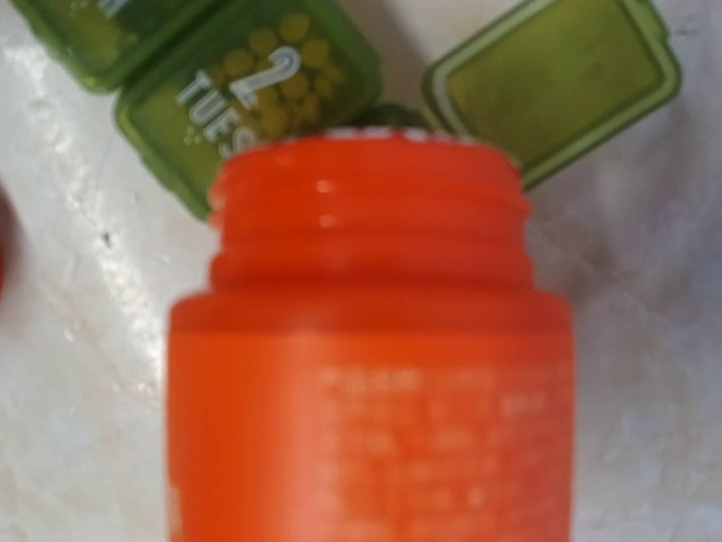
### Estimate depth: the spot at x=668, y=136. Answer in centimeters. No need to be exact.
12 centimeters.

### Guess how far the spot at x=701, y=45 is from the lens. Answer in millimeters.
114 millimeters.

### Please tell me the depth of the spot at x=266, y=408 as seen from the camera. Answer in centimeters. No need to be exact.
6 centimeters.

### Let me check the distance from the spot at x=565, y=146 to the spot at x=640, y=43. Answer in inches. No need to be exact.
1 inch.

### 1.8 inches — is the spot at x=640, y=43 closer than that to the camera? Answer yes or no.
No.

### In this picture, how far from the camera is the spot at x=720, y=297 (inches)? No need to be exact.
5 inches.

